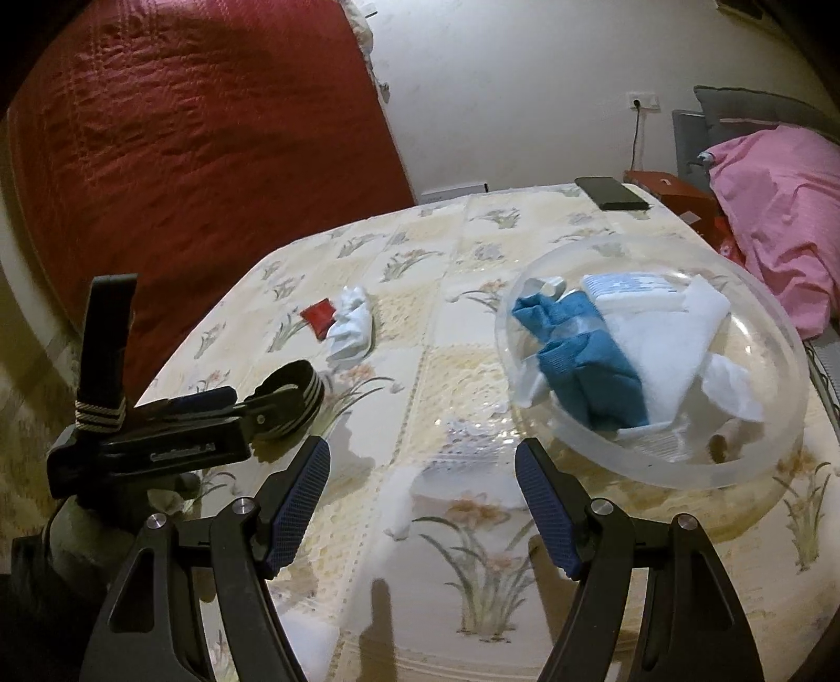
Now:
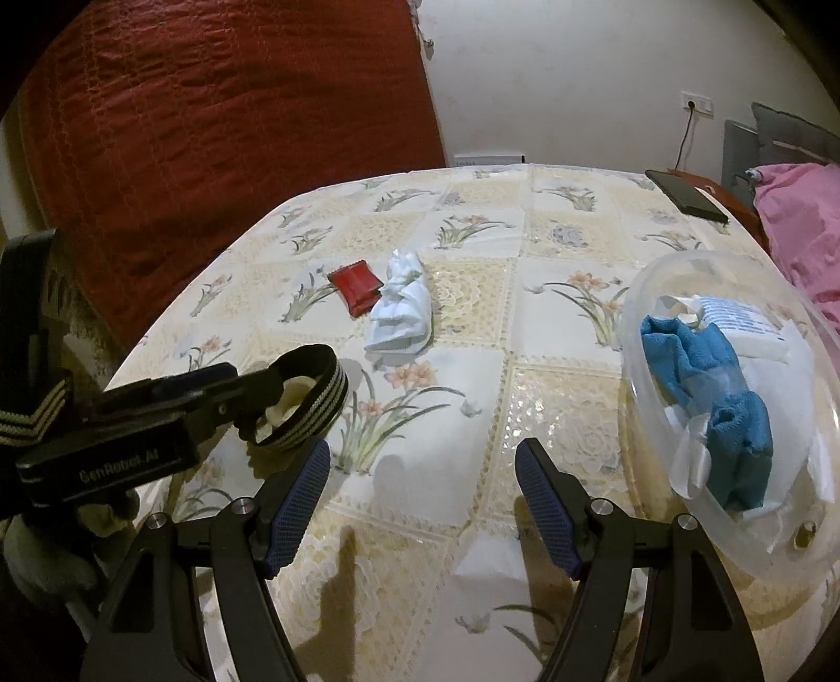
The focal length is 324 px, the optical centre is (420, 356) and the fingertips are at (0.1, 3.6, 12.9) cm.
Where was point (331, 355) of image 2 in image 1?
[308, 368]
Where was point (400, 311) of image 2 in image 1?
[347, 329]
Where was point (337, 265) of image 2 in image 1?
[307, 305]
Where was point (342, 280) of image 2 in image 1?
[311, 315]
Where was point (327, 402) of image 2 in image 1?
[307, 402]
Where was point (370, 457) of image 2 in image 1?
[328, 430]
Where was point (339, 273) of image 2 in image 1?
[309, 310]
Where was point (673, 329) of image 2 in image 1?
[537, 301]
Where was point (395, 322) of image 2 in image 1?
[344, 337]
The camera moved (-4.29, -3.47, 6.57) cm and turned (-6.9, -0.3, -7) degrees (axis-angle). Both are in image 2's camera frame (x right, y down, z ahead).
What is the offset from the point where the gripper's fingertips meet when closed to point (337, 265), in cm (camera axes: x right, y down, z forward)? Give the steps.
Same point in image 1: (307, 305)
Lens distortion: too large to triangulate
Depth: about 30.3 cm
Right of the camera: about -8.2 cm
Down from the camera: about -8.9 cm
From the fingertips = (right, down, depth) - fingertips = (-8.2, -8.9, 30.3) - (0.1, 3.6, 12.9) = (-8.3, -12.5, 17.4) cm
Between the fingers? no
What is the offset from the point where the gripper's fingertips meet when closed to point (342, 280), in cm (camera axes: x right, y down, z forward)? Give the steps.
Same point in image 1: (311, 315)
Lens distortion: too large to triangulate
Depth: about 26.5 cm
Right of the camera: about -6.7 cm
Down from the camera: about -6.4 cm
From the fingertips = (right, down, depth) - fingertips = (-6.7, -6.4, 26.5) - (0.1, 3.6, 12.9) = (-6.8, -10.0, 13.6) cm
Between the fingers? no
